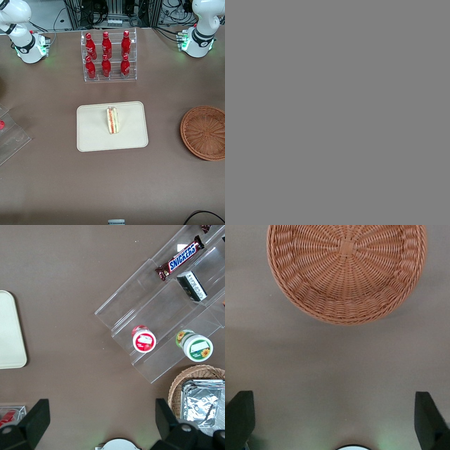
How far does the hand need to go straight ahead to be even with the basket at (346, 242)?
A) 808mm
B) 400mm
B
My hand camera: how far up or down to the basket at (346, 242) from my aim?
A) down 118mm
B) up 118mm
B
